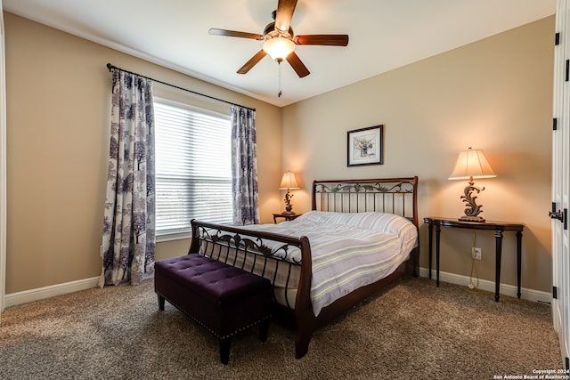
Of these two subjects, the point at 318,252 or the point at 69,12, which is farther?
the point at 69,12

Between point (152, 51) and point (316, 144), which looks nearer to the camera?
point (152, 51)

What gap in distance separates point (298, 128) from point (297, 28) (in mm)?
2217

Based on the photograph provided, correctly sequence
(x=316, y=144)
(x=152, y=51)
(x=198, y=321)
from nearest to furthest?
(x=198, y=321) < (x=152, y=51) < (x=316, y=144)

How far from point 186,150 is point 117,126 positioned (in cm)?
97

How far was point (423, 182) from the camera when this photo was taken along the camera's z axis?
3.34 metres

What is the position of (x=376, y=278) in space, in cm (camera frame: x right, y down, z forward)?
(84, 82, 237)

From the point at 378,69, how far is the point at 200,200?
3.20 metres

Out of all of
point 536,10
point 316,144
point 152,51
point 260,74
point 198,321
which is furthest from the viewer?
point 316,144

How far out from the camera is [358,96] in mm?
3980

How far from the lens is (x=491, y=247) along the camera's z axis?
2.87m

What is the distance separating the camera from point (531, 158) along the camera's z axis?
102 inches

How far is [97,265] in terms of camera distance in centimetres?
296

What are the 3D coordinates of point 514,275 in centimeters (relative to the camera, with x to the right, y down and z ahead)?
(241, 90, 271)

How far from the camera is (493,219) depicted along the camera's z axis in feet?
9.29

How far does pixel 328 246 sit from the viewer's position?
6.75 feet

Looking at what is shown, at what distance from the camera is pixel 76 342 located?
190 cm

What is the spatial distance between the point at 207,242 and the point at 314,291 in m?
1.45

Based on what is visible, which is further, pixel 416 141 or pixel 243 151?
pixel 243 151

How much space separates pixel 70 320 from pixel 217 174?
250cm

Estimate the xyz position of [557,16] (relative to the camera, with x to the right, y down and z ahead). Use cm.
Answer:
(200, -127, 189)

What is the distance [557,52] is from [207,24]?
9.68ft

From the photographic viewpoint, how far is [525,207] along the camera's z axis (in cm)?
264
